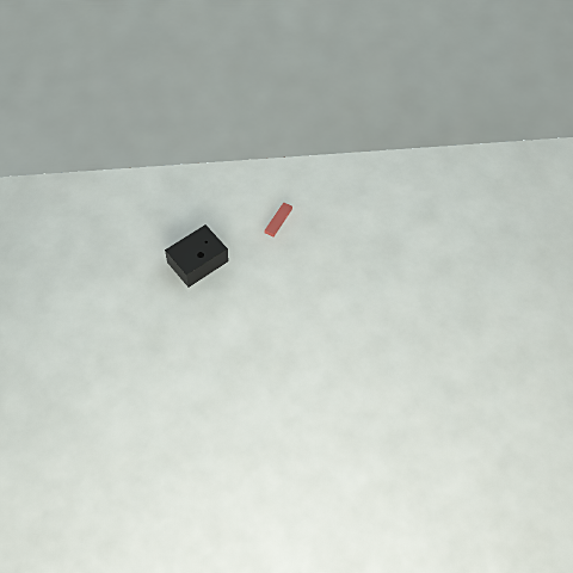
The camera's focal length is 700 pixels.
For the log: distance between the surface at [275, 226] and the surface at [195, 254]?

0.141 metres.

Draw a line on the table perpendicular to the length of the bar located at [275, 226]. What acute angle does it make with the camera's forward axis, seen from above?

62°.

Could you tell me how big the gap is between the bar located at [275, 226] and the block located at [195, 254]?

0.075 metres.

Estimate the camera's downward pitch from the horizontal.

60°.

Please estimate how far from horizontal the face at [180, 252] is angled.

0°.

